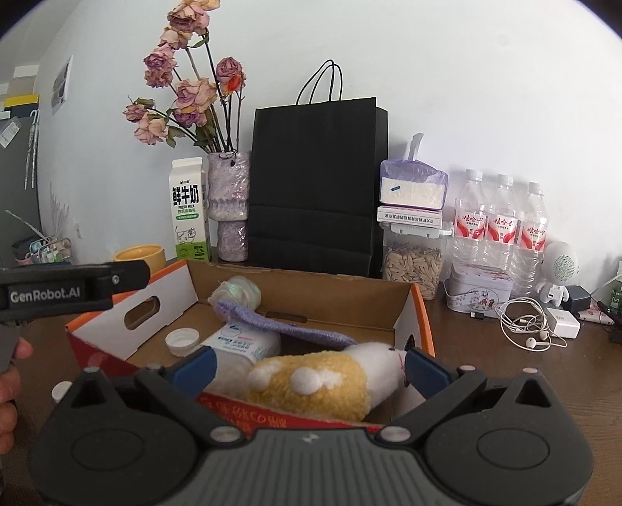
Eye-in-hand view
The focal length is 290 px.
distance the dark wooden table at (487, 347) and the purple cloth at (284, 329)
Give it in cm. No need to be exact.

My estimate is 27 cm.

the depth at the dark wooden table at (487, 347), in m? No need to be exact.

Looks like 0.32 m.

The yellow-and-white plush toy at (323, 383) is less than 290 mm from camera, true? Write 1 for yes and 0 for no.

1

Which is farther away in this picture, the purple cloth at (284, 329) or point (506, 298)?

Point (506, 298), I'd say.

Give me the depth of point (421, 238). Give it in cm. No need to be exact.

I'd say 42 cm.

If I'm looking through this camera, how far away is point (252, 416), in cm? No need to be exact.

About 16 cm.

